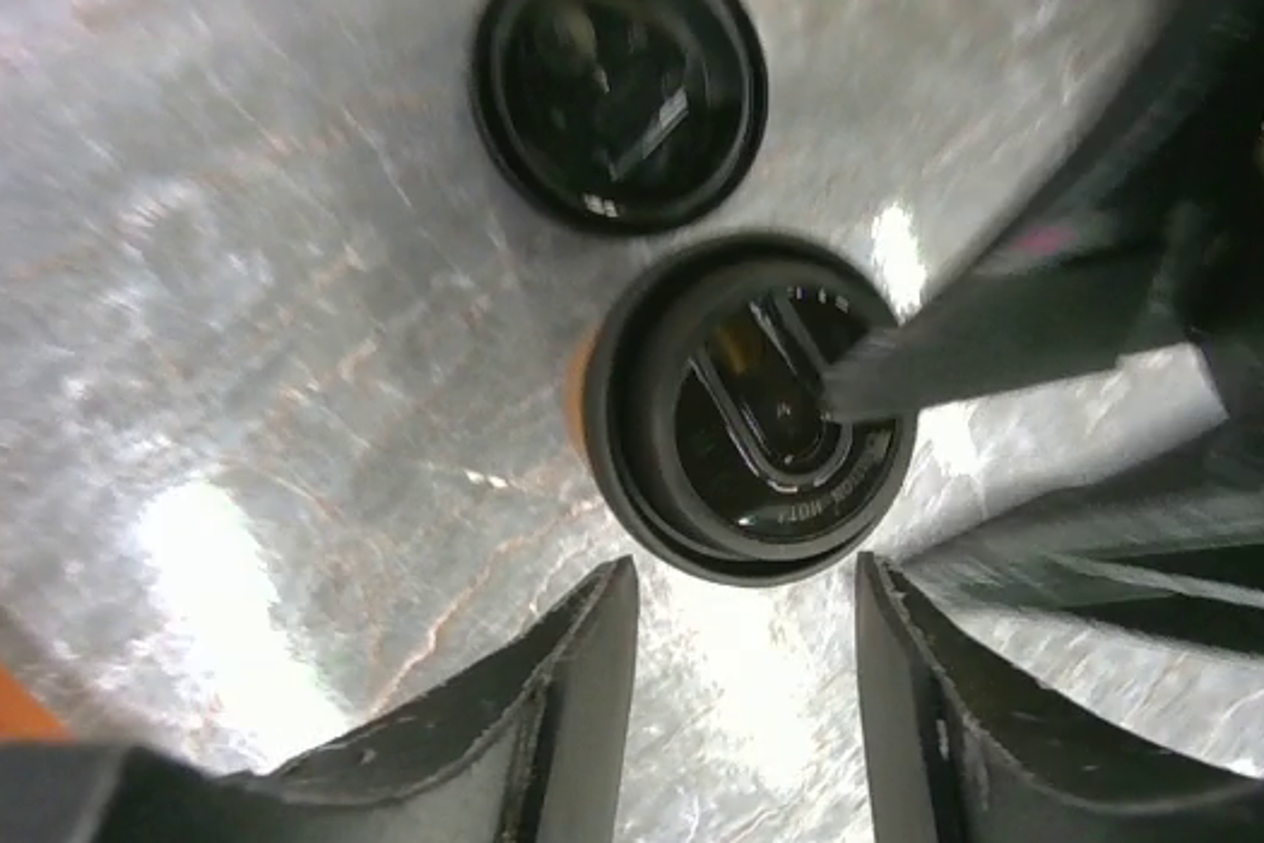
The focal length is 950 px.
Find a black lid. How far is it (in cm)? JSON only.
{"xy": [619, 66], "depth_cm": 28.8}
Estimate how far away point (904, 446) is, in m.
0.242
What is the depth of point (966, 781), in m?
0.075
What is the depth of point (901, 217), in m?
0.352
